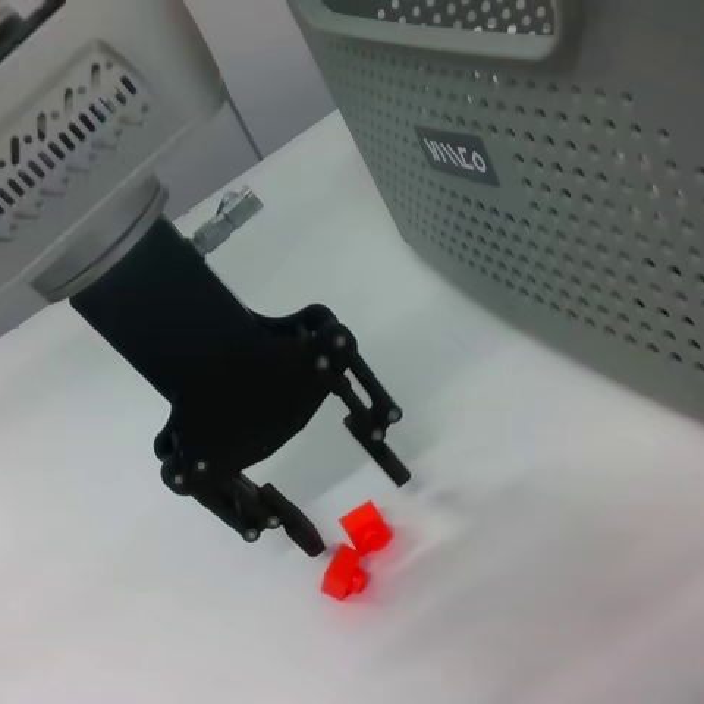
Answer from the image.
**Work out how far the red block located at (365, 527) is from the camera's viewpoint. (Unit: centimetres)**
It's roughly 35.7 cm from the lens.

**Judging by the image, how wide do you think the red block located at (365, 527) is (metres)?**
0.015 m

